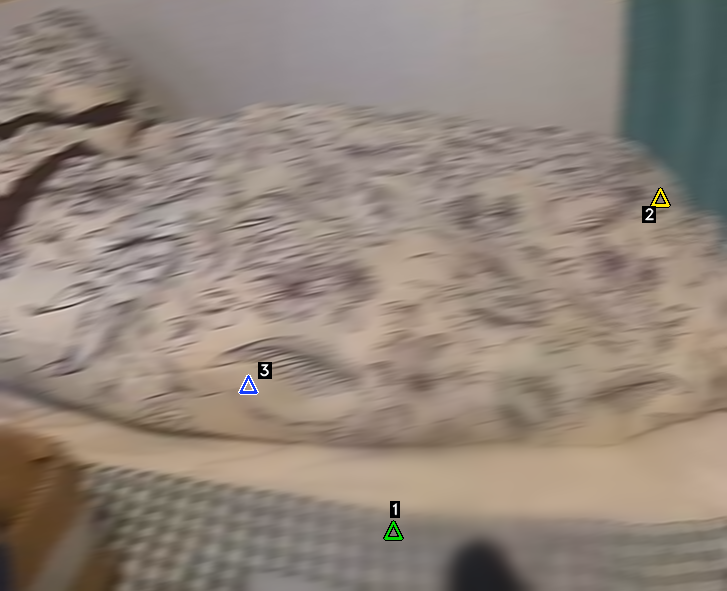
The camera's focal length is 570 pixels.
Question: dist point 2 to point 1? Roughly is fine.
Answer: 59 cm

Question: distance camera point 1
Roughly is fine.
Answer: 44 cm

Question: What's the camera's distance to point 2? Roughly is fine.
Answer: 72 cm

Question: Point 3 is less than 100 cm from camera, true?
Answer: yes

